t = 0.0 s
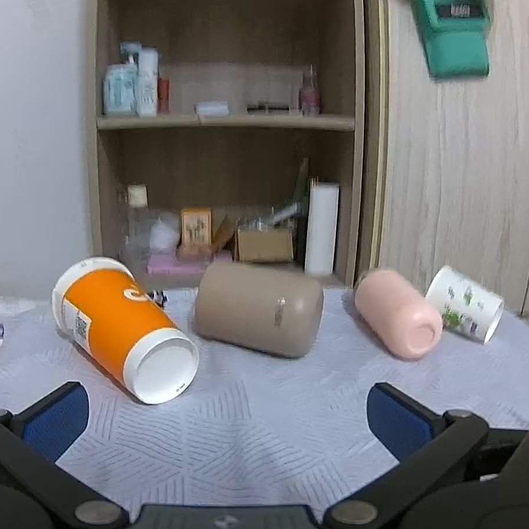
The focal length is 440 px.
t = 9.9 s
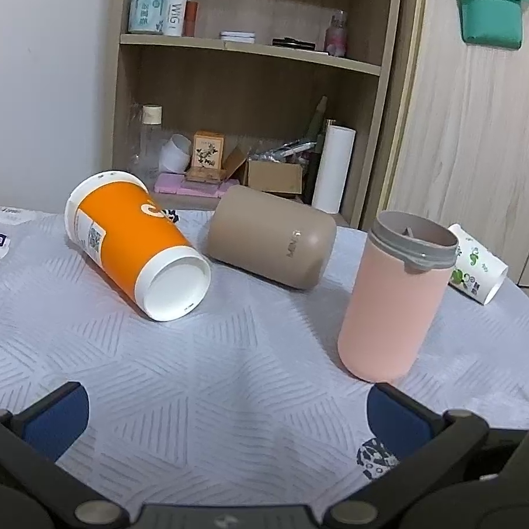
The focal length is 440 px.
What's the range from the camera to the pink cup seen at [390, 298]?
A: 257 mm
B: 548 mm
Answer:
A
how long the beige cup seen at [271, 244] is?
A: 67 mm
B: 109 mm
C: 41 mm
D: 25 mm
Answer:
B
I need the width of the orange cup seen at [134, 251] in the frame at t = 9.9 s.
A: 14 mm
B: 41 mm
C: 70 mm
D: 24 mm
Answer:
C
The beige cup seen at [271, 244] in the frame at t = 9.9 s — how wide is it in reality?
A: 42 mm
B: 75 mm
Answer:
B
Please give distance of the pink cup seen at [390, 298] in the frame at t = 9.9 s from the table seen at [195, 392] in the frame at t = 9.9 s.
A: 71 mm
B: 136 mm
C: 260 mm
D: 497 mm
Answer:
B
